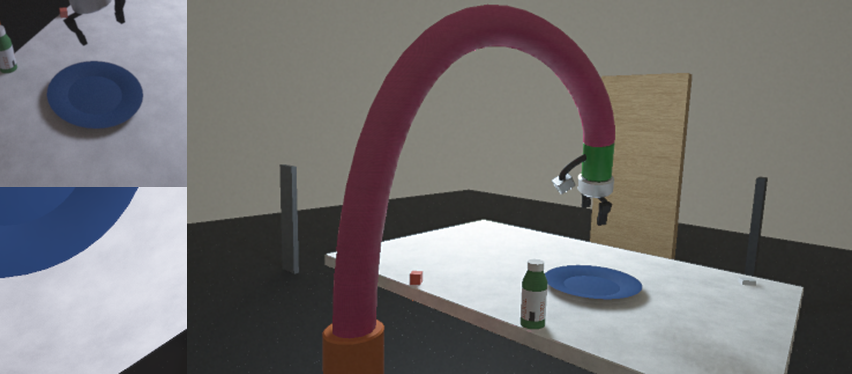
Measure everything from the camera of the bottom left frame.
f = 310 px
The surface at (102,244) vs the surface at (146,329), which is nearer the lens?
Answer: surface at (102,244)
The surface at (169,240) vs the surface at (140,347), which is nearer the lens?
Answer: surface at (169,240)
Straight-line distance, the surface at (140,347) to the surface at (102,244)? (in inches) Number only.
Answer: 8.1
